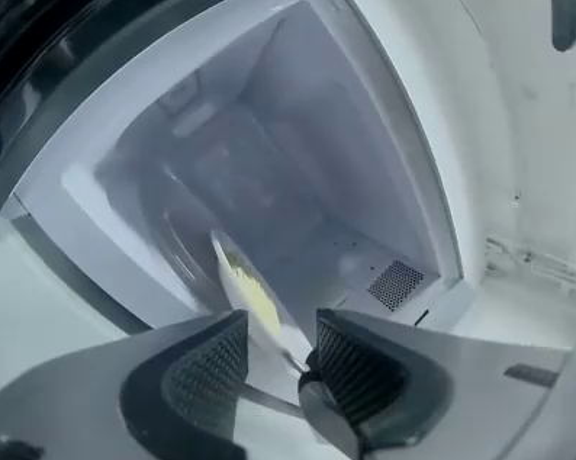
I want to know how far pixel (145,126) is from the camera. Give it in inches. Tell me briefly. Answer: The distance between the lens and pixel (145,126) is 7.5 in.
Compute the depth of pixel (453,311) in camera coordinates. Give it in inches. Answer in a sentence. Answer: The estimated depth of pixel (453,311) from the camera is 8.7 in.
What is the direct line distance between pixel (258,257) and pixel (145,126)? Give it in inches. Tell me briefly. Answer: Going straight from pixel (258,257) to pixel (145,126) covers 11.4 in.
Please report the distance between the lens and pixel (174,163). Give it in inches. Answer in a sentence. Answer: The estimated depth of pixel (174,163) from the camera is 12.5 in.
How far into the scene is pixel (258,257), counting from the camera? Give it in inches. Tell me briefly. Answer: The photo places pixel (258,257) at a depth of 16.1 in.
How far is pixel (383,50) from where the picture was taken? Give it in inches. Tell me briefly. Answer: The depth at pixel (383,50) is 4.5 in.
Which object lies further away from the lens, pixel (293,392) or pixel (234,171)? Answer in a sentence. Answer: From the camera's viewpoint, the farther of pixel (293,392) and pixel (234,171) is pixel (234,171).
